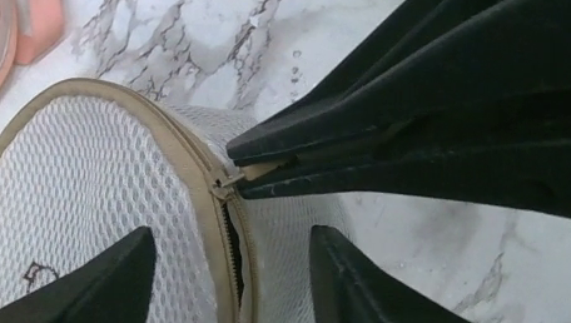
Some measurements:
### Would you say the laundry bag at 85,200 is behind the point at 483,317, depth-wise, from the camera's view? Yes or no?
No

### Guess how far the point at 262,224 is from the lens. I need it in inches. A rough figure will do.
6 inches

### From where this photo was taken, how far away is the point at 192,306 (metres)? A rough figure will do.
0.15 metres

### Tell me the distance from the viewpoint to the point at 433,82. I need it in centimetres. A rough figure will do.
11 centimetres

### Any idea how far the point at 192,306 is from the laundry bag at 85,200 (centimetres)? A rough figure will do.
5 centimetres

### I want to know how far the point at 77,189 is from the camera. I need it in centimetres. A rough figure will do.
17 centimetres

